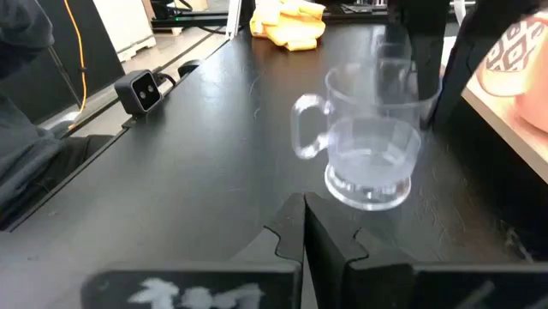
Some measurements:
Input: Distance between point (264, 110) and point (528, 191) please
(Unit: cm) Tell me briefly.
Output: Estimated: 26.8 centimeters.
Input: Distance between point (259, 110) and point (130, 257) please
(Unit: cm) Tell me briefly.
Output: Estimated: 21.8 centimeters.
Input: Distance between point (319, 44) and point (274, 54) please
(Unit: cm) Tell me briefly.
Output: Estimated: 9.1 centimeters.
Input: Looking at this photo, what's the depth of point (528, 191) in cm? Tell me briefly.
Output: 22.3 centimeters, roughly.
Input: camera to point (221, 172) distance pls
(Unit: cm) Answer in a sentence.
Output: It's about 26.5 centimeters away.
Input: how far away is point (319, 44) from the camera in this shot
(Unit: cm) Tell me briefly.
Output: Estimated at 51.6 centimeters.
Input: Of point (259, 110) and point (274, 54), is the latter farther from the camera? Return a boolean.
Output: true
